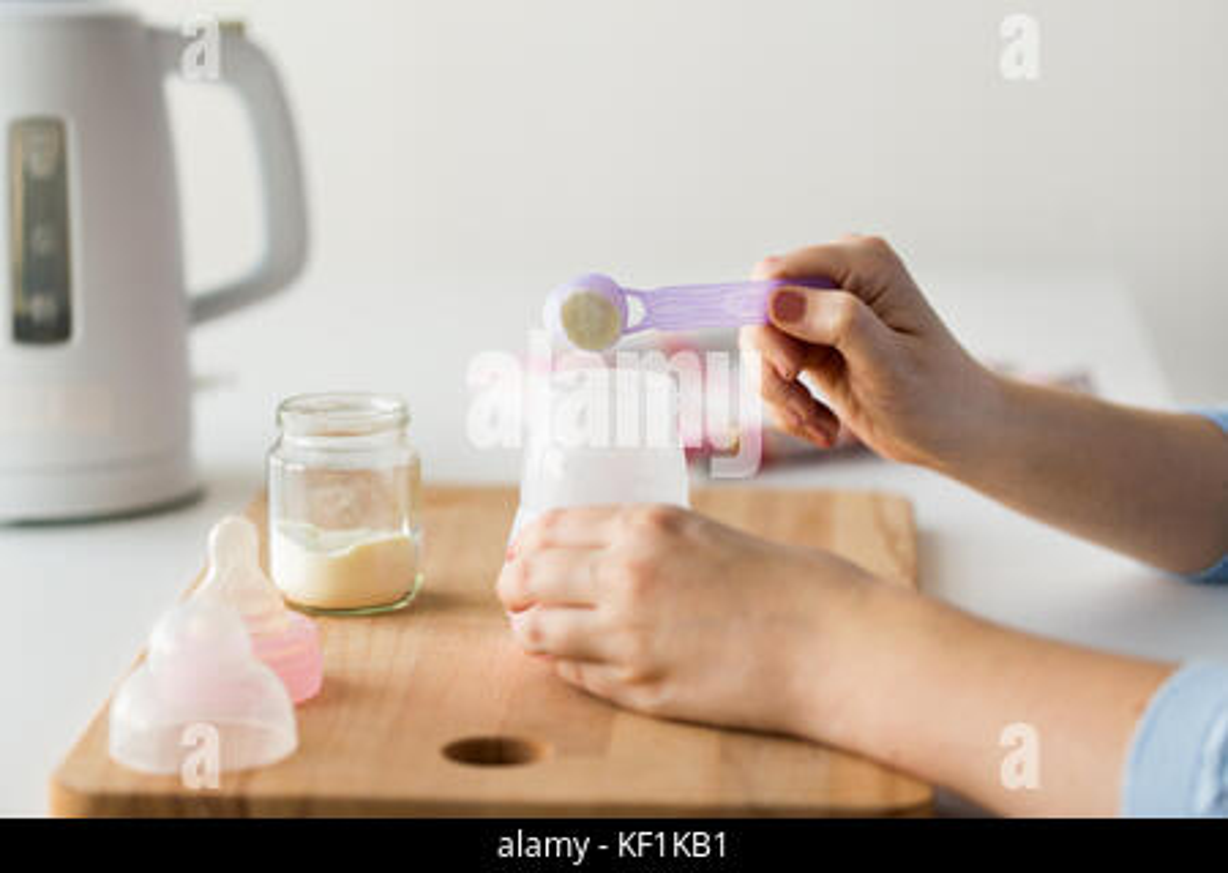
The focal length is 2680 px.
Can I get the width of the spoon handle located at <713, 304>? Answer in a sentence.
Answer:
I'd put it at 0.018m.
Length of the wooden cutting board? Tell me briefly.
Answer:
Best guess, 0.331m.
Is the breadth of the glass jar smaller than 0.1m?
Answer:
yes
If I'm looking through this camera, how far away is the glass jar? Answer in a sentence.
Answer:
The camera is 1.184m from the glass jar.
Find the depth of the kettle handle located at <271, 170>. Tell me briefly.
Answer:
Approximately 1.455m.
